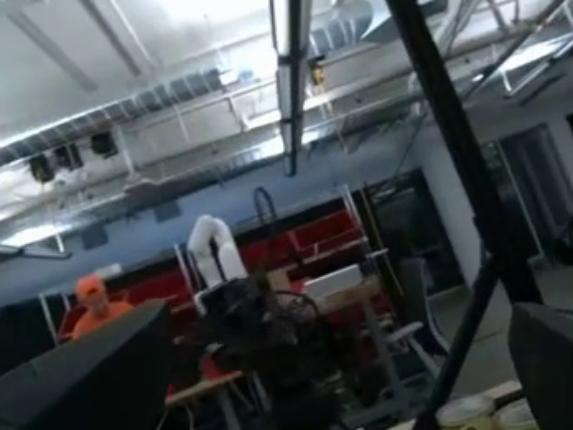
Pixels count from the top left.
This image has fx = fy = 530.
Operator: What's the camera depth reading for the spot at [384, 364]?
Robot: Maybe 2.80 m.
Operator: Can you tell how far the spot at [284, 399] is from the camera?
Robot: About 0.72 m.
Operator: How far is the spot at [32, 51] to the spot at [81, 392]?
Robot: Best guess: 3.63 m.
